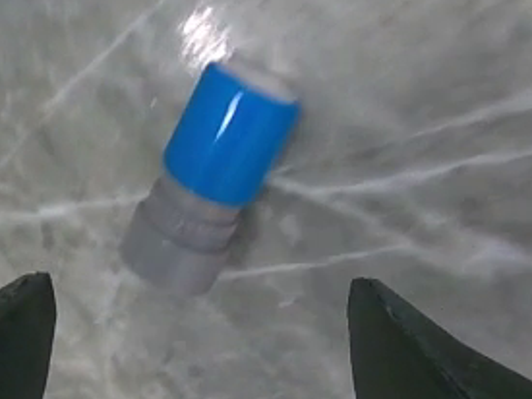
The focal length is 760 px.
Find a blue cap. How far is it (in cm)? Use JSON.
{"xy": [240, 113], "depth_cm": 19.0}
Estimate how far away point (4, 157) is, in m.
0.241
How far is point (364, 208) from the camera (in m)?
0.215
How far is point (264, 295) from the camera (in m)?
0.231
